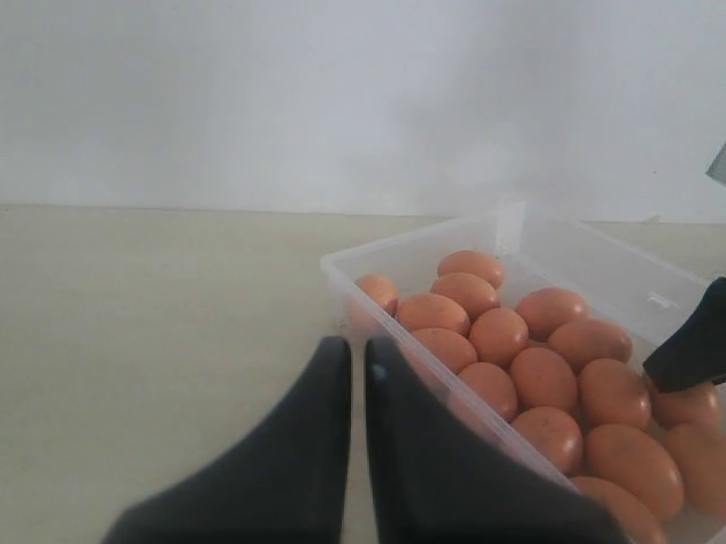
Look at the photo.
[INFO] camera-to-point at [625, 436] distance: 32.3 centimetres
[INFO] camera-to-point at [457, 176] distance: 65.9 centimetres
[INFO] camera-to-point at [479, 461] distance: 7.1 centimetres
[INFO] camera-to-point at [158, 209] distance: 68.3 centimetres
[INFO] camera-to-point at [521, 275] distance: 54.5 centimetres
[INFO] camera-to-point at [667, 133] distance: 63.5 centimetres
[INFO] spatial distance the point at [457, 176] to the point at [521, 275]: 16.8 centimetres
